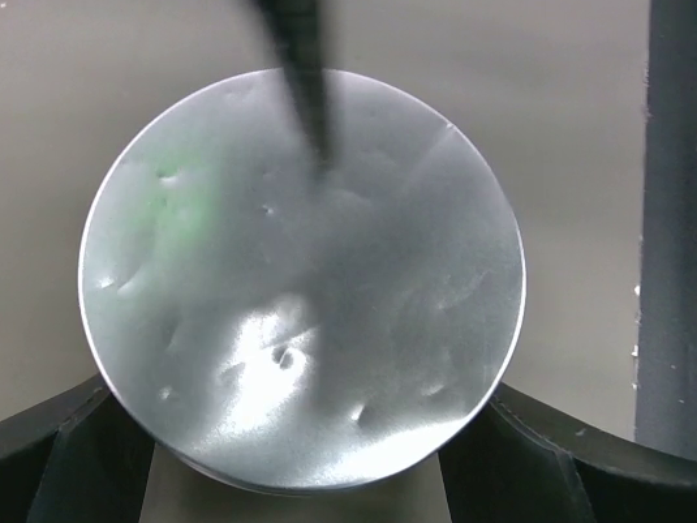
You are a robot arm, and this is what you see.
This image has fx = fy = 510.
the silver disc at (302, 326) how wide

around 3.2 inches

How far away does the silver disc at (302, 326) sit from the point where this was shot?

around 3.5 inches

